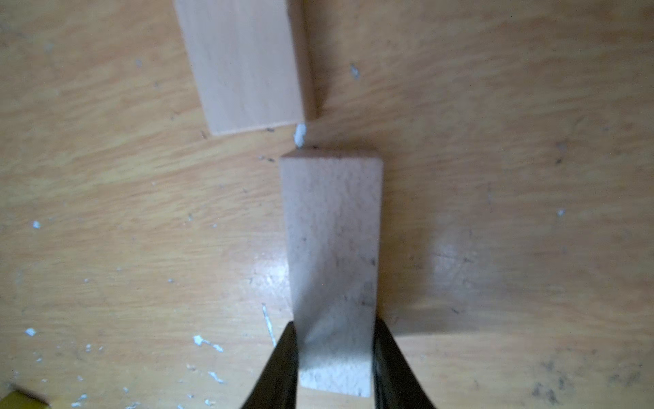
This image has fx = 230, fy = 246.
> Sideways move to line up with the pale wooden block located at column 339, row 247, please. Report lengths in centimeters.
0.3 cm to the right.
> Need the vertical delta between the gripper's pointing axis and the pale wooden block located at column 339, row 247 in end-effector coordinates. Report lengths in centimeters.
4.5 cm up.
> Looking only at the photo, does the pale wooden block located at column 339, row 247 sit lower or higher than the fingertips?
Higher.
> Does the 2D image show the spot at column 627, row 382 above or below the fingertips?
Below.
